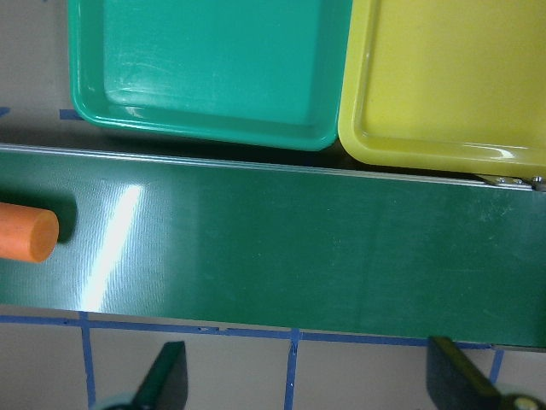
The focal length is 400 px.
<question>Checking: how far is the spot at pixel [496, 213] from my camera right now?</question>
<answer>Around 33.5cm</answer>
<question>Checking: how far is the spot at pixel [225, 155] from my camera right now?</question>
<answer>Around 39.7cm</answer>
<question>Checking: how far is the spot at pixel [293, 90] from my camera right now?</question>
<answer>Around 37.7cm</answer>
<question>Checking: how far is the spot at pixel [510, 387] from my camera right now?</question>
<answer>Around 47.0cm</answer>
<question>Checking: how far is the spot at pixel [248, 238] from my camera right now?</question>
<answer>Around 34.7cm</answer>
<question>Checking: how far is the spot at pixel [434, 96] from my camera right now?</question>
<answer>Around 37.4cm</answer>
